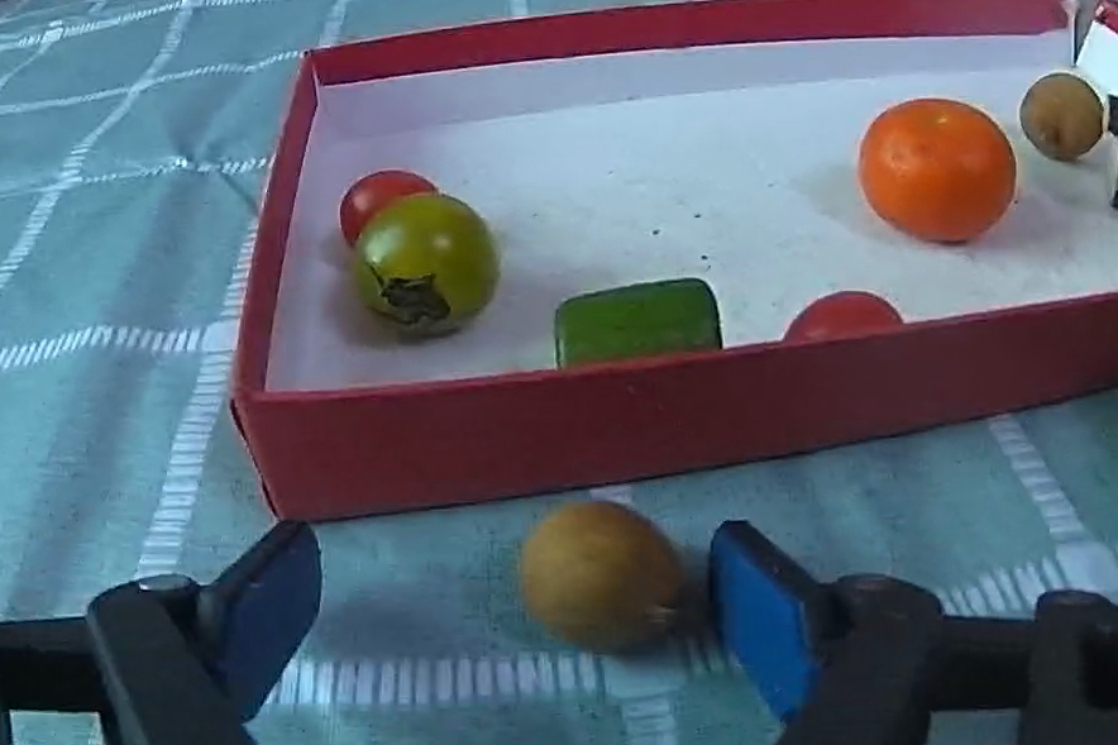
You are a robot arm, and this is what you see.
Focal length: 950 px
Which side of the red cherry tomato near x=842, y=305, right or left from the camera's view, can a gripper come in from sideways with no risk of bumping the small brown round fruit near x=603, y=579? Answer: right
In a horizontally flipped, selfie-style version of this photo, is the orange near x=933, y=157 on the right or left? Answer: left
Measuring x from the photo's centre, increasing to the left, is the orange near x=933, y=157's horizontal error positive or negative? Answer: negative
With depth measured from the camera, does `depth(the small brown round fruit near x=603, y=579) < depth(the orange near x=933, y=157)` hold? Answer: yes
